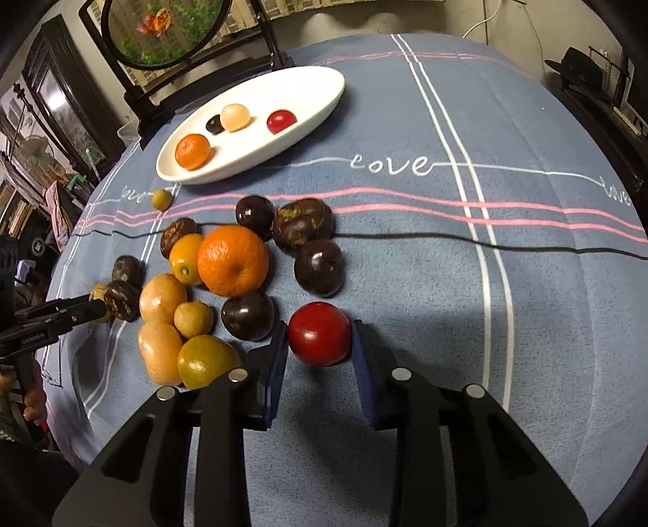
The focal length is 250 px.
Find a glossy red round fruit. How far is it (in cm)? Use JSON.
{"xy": [318, 328], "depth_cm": 10.8}
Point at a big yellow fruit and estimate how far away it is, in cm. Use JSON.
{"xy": [205, 357], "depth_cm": 11.7}
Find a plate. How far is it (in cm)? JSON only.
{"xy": [304, 90], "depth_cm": 27.0}
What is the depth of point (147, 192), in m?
0.287
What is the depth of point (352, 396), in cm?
11.5
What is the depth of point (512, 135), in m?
0.156
